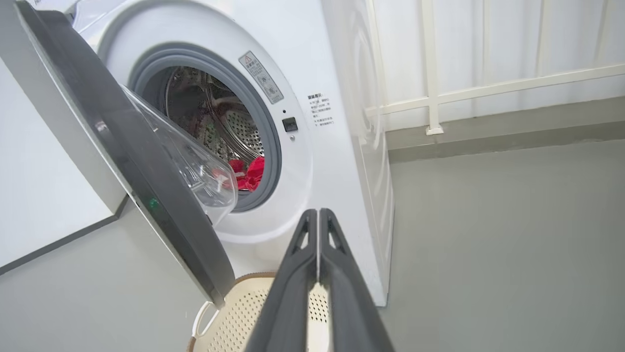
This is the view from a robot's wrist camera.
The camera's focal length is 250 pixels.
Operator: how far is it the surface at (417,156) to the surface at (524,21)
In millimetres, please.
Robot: The surface at (417,156) and the surface at (524,21) are 658mm apart.
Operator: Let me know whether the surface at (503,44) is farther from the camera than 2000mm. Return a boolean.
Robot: false
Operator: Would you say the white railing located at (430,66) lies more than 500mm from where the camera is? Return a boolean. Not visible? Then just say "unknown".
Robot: true
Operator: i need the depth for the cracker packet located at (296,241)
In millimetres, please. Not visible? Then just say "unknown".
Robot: unknown
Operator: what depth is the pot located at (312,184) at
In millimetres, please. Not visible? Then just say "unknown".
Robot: unknown
